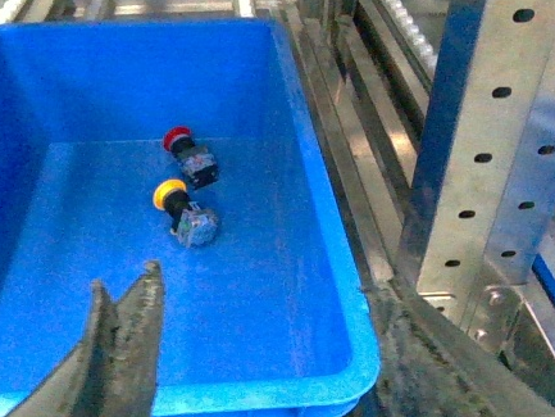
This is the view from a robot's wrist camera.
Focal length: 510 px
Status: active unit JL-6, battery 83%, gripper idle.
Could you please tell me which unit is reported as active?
Unit JL-6.
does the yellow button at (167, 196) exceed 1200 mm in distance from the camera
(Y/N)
N
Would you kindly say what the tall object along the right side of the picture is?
It is a metal upright with rows of holes in it.
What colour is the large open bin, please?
Bright blue.
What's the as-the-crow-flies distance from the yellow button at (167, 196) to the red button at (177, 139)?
roughly 98 mm
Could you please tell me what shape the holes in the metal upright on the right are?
The holes in the metal upright are oval.
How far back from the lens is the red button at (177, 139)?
roughly 618 mm
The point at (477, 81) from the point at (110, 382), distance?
roughly 281 mm
